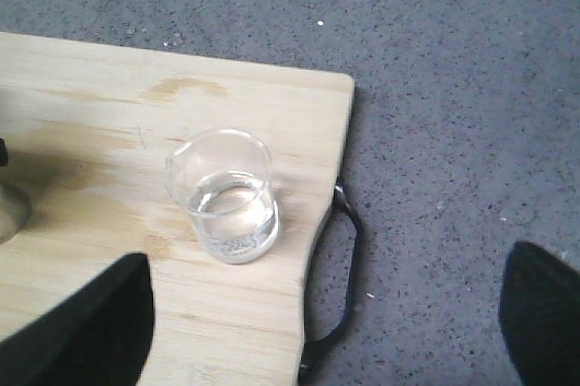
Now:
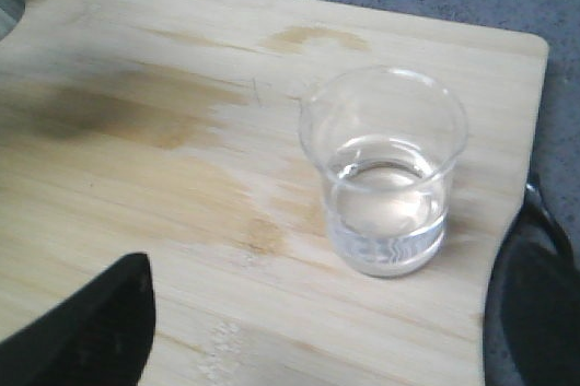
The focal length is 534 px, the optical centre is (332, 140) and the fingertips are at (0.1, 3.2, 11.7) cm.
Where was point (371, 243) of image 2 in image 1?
[226, 244]
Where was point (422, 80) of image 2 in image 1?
[243, 135]
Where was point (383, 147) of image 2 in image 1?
[227, 177]
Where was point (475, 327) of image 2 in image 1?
[297, 287]
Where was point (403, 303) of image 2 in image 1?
[252, 278]
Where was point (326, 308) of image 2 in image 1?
[202, 290]
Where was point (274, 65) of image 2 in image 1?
[153, 113]
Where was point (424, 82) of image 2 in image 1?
[244, 136]
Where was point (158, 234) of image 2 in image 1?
[77, 256]
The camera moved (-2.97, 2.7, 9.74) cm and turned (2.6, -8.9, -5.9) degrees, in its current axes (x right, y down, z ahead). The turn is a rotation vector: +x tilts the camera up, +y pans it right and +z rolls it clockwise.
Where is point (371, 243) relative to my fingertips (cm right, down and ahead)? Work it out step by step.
Same point in image 1: (226, 244)
Lens distortion: small
Without the rotation = (226, 244) rotated by (-2.6, 8.9, 5.9) degrees = (298, 260)
Parallax in x = 298 - 371 = -73 px
Pixels from centre = 298 - 332 = -34 px
Depth = (focal length * move right - pixels from centre * move ahead) / parallax = (534 * (-2.97) - (-34) * 9.74) / (-73) = (-1585.98 - (-331.16)) / (-73) = -1254.82 / (-73) = 17.2 cm
Right of the camera = (x - centre x) * depth / focal length = (371 - 332) * 17.2 / 534 = 1.3 cm
Down from the camera = (y - centre y) * depth / focal length = (243 - 140) * 17.2 / 534 = 3.3 cm
From the fingertips = (right, down, depth) - fingertips = (1.3, 3.3, 17.2) - (0.1, 3.2, 11.7) = (1.2, 0.1, 5.5) cm
Between the fingers? no
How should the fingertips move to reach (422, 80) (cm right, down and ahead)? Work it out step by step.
Same point in image 1: (243, 135)
Lens distortion: small
Without the rotation = (243, 135) rotated by (-2.6, 8.9, 5.9) degrees = (326, 154)
Parallax in x = 326 - 422 = -96 px
Pixels from centre = 326 - 332 = -6 px
Depth = (focal length * move right - pixels from centre * move ahead) / parallax = (534 * (-2.97) - (-6) * 9.74) / (-96) = (-1585.98 - (-58.44)) / (-96) = -1527.54 / (-96) = 15.9 cm
Right of the camera = (x - centre x) * depth / focal length = (422 - 332) * 15.9 / 534 = 2.7 cm
Down from the camera = (y - centre y) * depth / focal length = (80 - 140) * 15.9 / 534 = -1.8 cm
From the fingertips = (right, down, depth) - fingertips = (2.7, -1.8, 15.9) - (0.1, 3.2, 11.7) = (2.6, -5.0, 4.2) cm
Between the fingers? no
